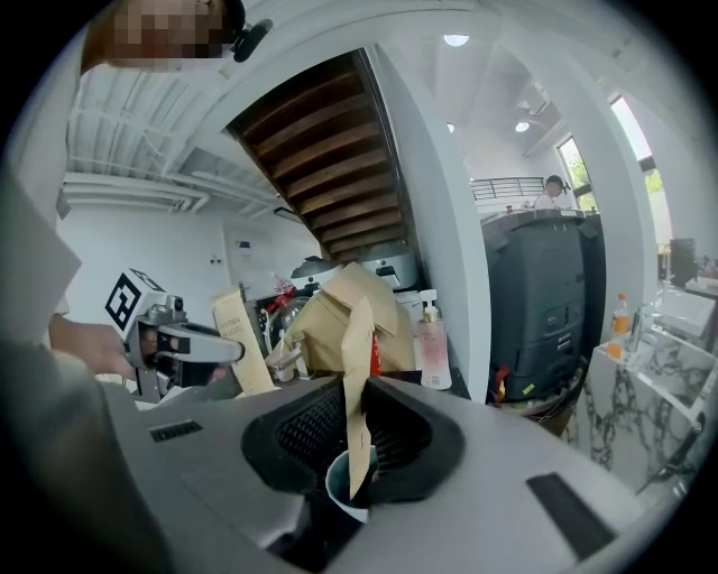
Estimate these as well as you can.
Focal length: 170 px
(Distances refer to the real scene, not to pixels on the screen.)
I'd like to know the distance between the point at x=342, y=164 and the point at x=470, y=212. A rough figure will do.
Somewhere around 1.5m.
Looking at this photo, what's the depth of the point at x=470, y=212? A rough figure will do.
About 0.5m from the camera.
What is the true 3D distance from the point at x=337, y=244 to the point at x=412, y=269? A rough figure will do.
Somewhere around 1.4m.
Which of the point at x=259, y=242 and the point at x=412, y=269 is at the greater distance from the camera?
The point at x=259, y=242 is further away.
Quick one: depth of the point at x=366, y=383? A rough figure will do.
Roughly 0.1m.
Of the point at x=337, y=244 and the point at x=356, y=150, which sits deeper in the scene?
Looks like the point at x=337, y=244.
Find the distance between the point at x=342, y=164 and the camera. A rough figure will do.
1.5m from the camera.
